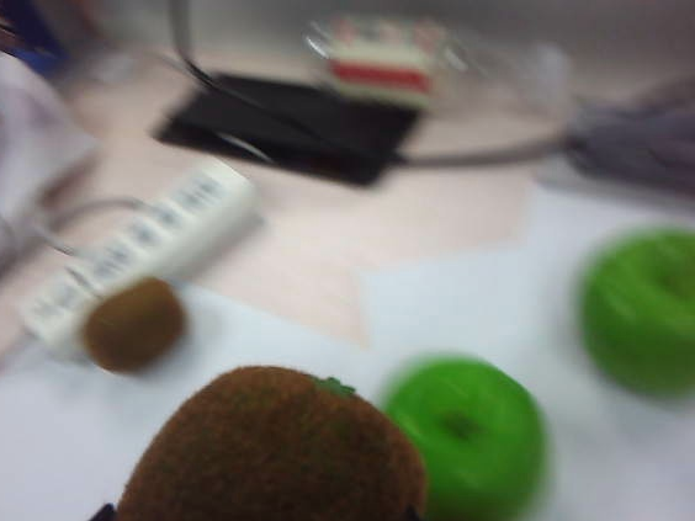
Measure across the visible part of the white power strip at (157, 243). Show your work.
True size ≈ 19.1 cm
Endpoints: (38, 337), (242, 177)
Apparent size = sqrt((242 - 38)^2 + (337 - 177)^2) = 259 px
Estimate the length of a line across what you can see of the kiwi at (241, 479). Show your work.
True size ≈ 4.9 cm
Endpoints: (131, 479), (424, 479)
Apparent size = 424 - 131 = 293 px
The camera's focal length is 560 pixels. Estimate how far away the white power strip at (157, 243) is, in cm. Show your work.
Distance from the camera = focal length * true size / apparent size = 560 * 19.1 / 259 = 41.3 cm
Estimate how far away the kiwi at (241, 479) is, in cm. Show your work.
Distance from the camera = focal length * true size / apparent size = 560 * 4.9 / 293 = 9.4 cm
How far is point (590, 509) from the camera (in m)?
0.274
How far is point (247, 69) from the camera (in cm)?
61.0
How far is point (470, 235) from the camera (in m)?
0.394
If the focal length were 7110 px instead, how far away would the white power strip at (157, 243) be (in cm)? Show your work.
Distance from the camera = focal length * true size / apparent size = 7110 * 19.1 / 259 = 524.3 cm
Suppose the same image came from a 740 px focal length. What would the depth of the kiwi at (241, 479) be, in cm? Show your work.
Distance from the camera = focal length * true size / apparent size = 740 * 4.9 / 293 = 12.4 cm
